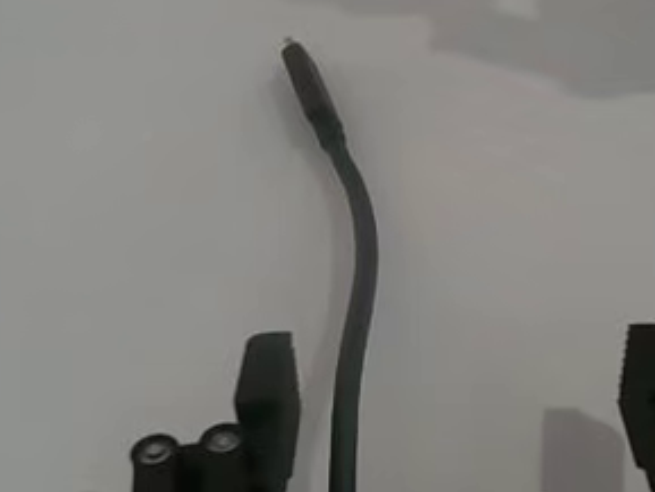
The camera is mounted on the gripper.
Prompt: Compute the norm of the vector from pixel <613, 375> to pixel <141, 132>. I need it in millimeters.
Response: Straight line: 147 mm.

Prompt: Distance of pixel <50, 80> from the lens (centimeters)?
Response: I'd say 28.0 cm.

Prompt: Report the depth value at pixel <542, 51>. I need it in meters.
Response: Its depth is about 0.255 m.

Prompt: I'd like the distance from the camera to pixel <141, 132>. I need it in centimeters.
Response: 26.0 cm or so.

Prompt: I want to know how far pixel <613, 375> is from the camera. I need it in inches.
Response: Around 7.3 in.

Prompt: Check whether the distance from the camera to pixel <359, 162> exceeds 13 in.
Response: no

